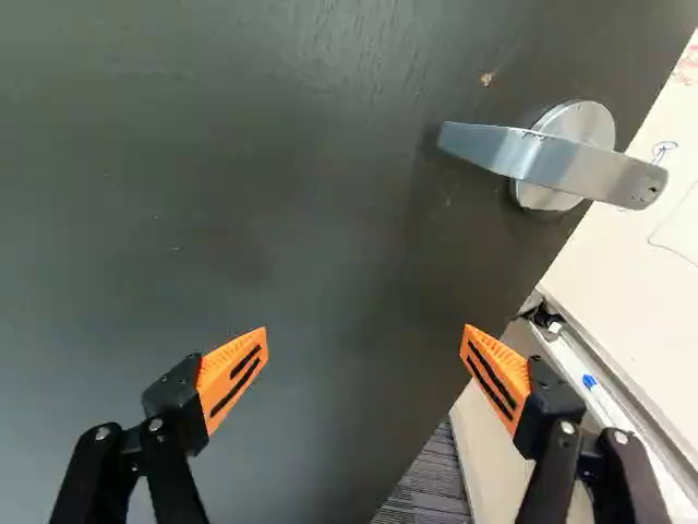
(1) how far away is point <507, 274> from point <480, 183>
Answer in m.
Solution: 0.109 m
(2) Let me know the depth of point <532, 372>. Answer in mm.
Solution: 125 mm
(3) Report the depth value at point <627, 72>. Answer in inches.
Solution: 7.5 in
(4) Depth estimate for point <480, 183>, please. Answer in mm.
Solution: 208 mm
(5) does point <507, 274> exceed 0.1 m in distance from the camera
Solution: yes
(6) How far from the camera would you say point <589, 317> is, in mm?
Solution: 580 mm
